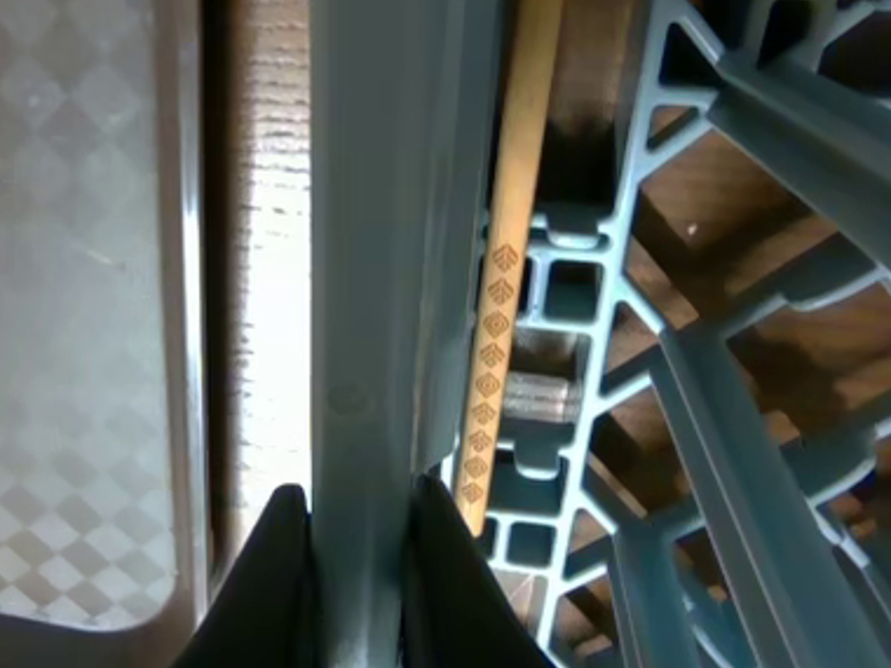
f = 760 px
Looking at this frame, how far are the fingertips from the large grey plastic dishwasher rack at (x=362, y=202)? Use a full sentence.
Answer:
The gap between the jaw tips and the large grey plastic dishwasher rack at (x=362, y=202) is about 5.4 cm.
